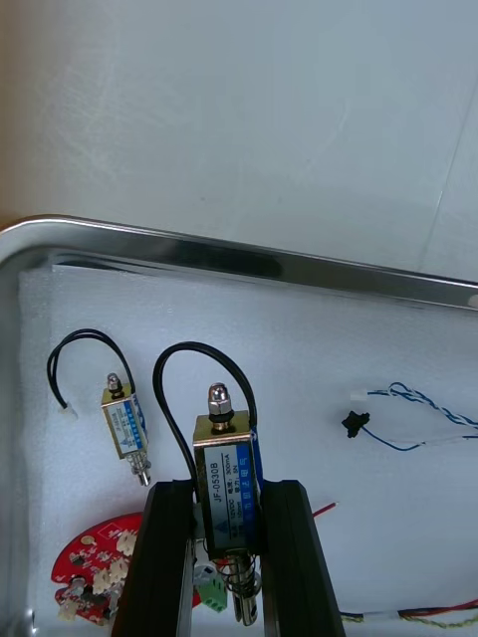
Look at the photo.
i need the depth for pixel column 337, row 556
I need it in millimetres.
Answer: Pixel column 337, row 556 sits 222 millimeters from the camera.
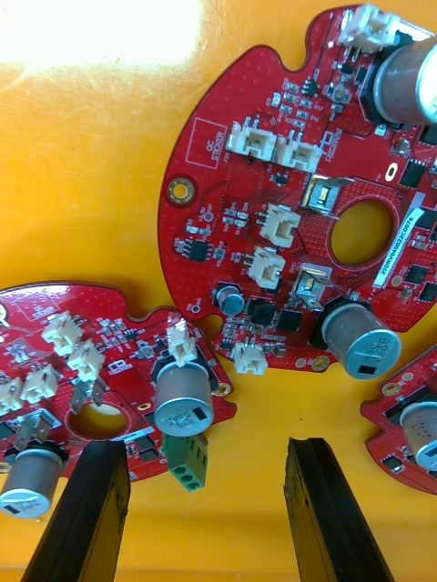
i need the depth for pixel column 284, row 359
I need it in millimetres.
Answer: Pixel column 284, row 359 sits 109 millimeters from the camera.
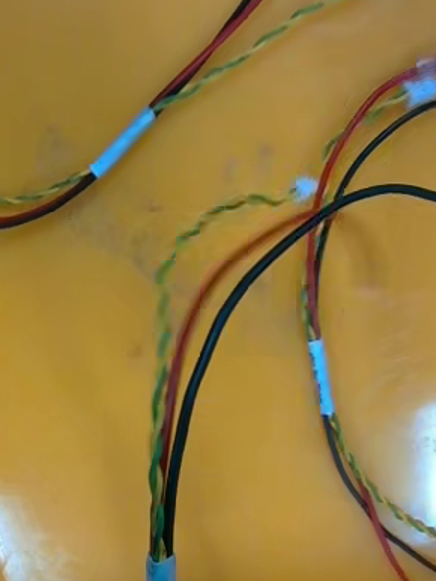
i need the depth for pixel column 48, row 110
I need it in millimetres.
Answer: Pixel column 48, row 110 sits 177 millimeters from the camera.
